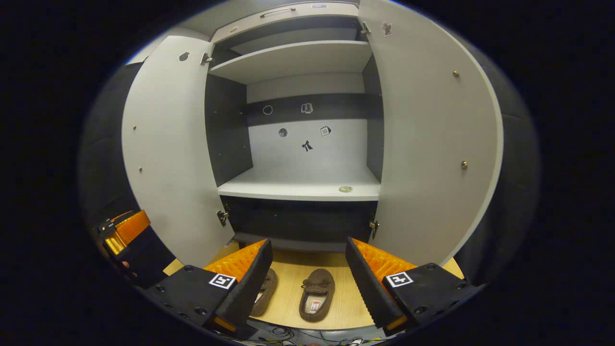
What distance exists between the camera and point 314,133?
581 millimetres

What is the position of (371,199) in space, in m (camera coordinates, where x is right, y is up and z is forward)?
(0.156, -0.063, 0.347)

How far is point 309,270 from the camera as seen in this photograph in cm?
43.9

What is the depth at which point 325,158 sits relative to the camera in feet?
2.00

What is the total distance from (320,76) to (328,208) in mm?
623

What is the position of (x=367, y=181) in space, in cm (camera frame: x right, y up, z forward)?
(18.0, -1.8, 43.8)

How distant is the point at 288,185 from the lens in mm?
453

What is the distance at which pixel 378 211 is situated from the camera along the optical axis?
33.1 cm

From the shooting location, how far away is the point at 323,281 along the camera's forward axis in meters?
0.33

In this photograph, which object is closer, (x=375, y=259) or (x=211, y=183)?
(x=375, y=259)

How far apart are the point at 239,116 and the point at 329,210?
0.58 meters

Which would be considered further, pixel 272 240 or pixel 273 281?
pixel 272 240

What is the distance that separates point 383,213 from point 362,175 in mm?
216

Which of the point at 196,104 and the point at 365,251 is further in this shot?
the point at 196,104

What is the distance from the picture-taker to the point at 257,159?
65.5cm

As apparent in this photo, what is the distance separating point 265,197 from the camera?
39.7 cm

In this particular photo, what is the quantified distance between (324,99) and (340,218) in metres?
0.53
